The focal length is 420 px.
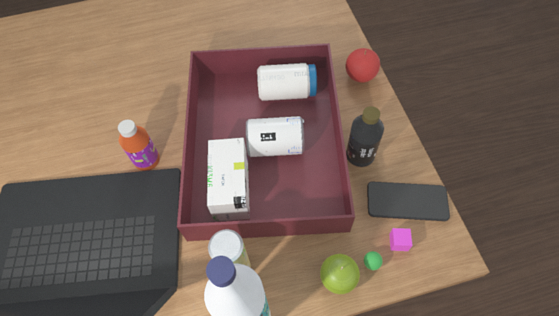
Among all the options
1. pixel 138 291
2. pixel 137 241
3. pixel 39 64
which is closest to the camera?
pixel 138 291

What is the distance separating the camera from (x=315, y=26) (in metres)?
1.032

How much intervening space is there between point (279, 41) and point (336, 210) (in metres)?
0.453

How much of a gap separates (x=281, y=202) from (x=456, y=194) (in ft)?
4.067

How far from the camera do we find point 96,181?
82.3 centimetres

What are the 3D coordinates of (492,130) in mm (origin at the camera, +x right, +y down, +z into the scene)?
(983, -126, 1935)

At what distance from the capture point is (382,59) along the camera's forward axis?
7.119ft

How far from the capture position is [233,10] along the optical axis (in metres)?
1.069

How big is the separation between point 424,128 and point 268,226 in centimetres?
143.8

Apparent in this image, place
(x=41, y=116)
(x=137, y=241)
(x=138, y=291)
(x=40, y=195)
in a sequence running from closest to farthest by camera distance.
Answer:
(x=138, y=291), (x=137, y=241), (x=40, y=195), (x=41, y=116)

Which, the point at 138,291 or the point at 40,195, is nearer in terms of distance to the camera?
the point at 138,291

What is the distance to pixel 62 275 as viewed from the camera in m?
0.732

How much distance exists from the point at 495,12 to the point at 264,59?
6.380 ft

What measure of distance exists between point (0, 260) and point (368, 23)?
2.061 metres

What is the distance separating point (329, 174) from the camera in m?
0.824

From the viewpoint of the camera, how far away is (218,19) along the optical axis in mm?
1055

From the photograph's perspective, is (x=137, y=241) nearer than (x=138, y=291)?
No

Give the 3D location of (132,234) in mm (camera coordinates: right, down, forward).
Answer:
(-268, 139, 766)

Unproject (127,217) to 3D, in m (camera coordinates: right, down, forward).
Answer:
(-0.284, 0.112, 0.783)

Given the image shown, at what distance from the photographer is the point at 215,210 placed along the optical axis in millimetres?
737

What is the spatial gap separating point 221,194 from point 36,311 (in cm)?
32.8

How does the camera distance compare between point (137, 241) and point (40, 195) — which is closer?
point (137, 241)

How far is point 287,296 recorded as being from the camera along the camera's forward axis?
71.5 cm
